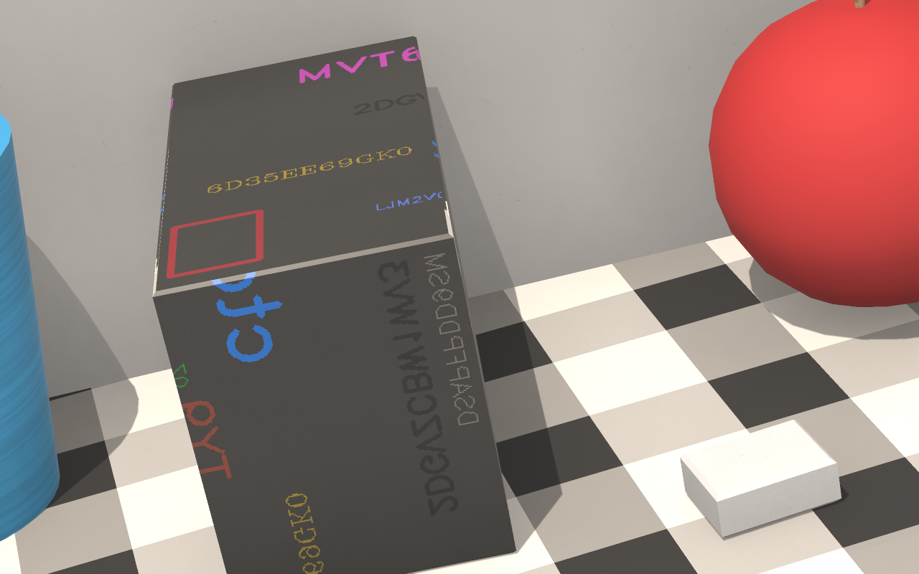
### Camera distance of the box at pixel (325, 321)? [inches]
18.9 inches

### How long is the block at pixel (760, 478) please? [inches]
1.2 inches

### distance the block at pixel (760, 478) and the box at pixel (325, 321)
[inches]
3.9 inches

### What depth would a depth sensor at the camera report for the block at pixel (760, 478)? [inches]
19.5 inches

